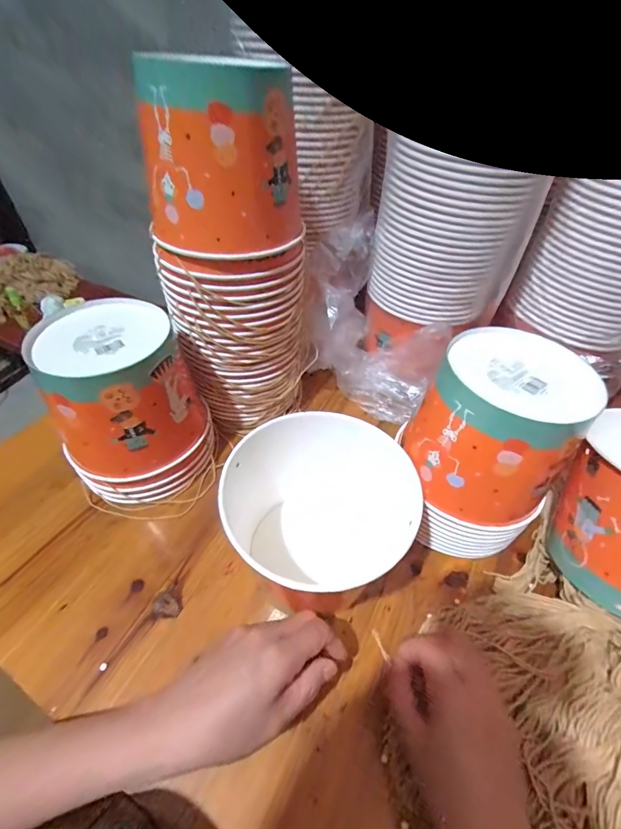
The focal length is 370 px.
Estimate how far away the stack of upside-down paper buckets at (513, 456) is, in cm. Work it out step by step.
Edge pixels: (552, 340), (424, 546)
True size ≈ 25.2 cm
Apparent size = sqrt((552 - 424)^2 + (546 - 340)^2) = 243 px
Distance from the camera = focal length * true size / apparent size = 370 * 25.2 / 243 = 38.4 cm
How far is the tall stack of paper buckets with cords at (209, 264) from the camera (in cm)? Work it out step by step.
Edge pixels: (208, 56), (247, 432)
True size ≈ 42.6 cm
Apparent size = sqrt((247 - 208)^2 + (432 - 56)^2) = 378 px
Distance from the camera = focal length * true size / apparent size = 370 * 42.6 / 378 = 41.7 cm
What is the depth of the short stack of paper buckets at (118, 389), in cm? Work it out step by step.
Edge pixels: (54, 297), (143, 505)
True size ≈ 25.4 cm
Apparent size = sqrt((143 - 54)^2 + (505 - 297)^2) = 226 px
Distance from the camera = focal length * true size / apparent size = 370 * 25.4 / 226 = 41.6 cm
